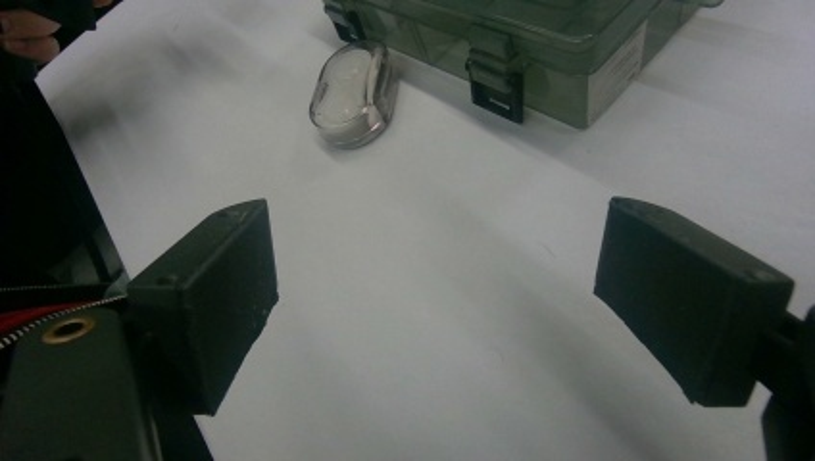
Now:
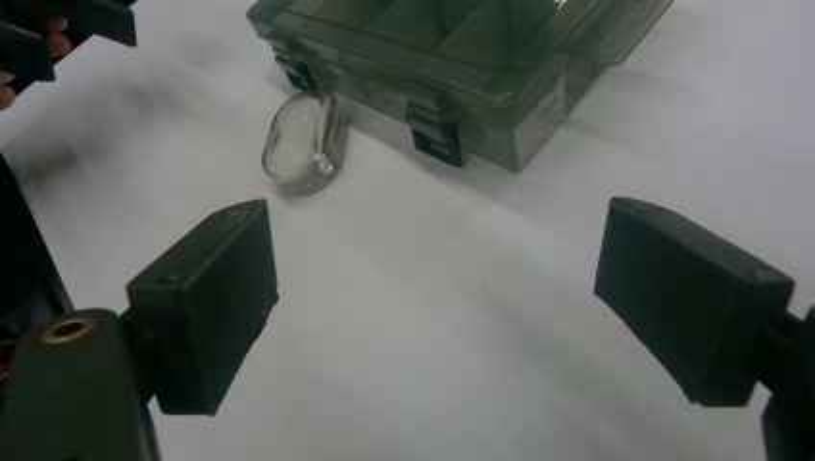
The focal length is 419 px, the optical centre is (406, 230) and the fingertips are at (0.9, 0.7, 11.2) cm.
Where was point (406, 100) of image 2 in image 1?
[469, 47]
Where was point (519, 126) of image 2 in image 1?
[595, 75]
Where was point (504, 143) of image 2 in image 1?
[574, 95]
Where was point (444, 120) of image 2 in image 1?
[510, 68]
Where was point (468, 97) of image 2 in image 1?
[541, 39]
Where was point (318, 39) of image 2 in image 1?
out of view
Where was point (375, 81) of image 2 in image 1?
[433, 28]
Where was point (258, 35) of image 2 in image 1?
out of view
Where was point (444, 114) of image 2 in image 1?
[511, 61]
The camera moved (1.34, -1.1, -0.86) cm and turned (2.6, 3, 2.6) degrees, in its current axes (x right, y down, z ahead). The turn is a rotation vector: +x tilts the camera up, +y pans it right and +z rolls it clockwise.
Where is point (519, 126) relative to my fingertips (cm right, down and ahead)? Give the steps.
In image 1: (595, 75)
Lens distortion: small
With the camera's turn undone = (595, 75) rotated by (-2.6, -3, -2.6) degrees = (560, 92)
Disparity in x = 560 − 519 = 41 px
Pixels from centre = 560 − 406 = 154 px
Depth = (focal length × move right − pixels from centre × move ahead) ÷ disparity = (419 × 1.34 − 154 × (-0.86)) ÷ 41 = (561.46 − (-132.44)) ÷ 41 = 693.9 ÷ 41 = 16.9 cm
Right of the camera = (x − centre x) × depth ÷ focal length = (519 − 406) × 16.9 ÷ 419 = 4.6 cm
Down from the camera = (y − centre y) × depth ÷ focal length = (126 − 230) × 16.9 ÷ 419 = -4.2 cm
From the fingertips = (right, down, depth) − fingertips = (4.6, -4.2, 16.9) − (0.9, 0.7, 11.2) = (3.7, -4.9, 5.7) cm
Between the fingers? no
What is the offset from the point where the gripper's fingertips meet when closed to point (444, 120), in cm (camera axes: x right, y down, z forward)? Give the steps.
In image 1: (510, 68)
Lens distortion: small
With the camera's turn undone = (510, 68) rotated by (-2.6, -3, -2.6) degrees = (479, 87)
Disparity in x = 479 − 444 = 35 px
Pixels from centre = 479 − 406 = 73 px
Depth = (focal length × move right − pixels from centre × move ahead) ÷ disparity = (419 × 1.34 − 73 × (-0.86)) ÷ 35 = (561.46 − (-62.78)) ÷ 35 = 624.24 ÷ 35 = 17.8 cm
Right of the camera = (x − centre x) × depth ÷ focal length = (444 − 406) × 17.8 ÷ 419 = 1.6 cm
Down from the camera = (y − centre y) × depth ÷ focal length = (120 − 230) × 17.8 ÷ 419 = -4.7 cm
From the fingertips = (right, down, depth) − fingertips = (1.6, -4.7, 17.8) − (0.9, 0.7, 11.2) = (0.7, -5.4, 6.6) cm
Between the fingers? no
